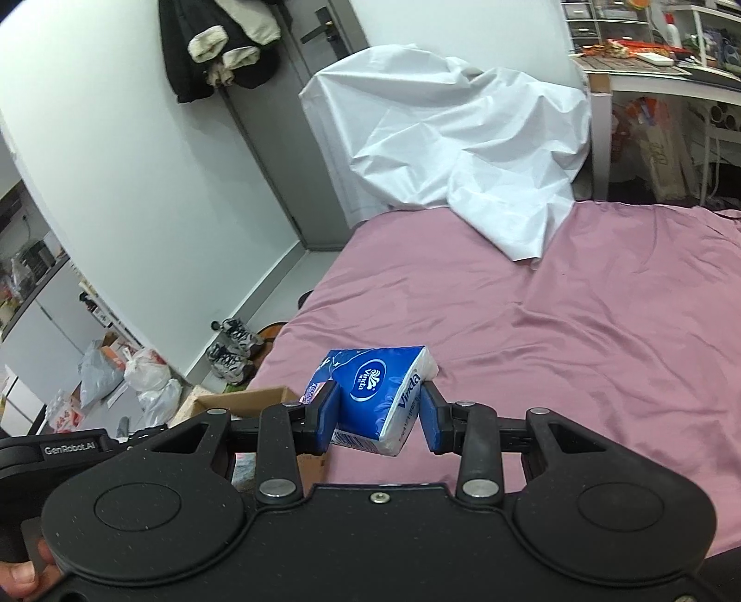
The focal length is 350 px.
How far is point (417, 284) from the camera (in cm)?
51.8
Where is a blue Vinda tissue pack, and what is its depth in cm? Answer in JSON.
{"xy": [375, 394], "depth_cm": 12.6}
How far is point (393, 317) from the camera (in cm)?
48.6
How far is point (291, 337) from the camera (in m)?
0.537
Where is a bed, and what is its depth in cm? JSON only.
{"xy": [579, 324], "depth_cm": 35.3}
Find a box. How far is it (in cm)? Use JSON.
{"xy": [246, 401], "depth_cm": 36.0}
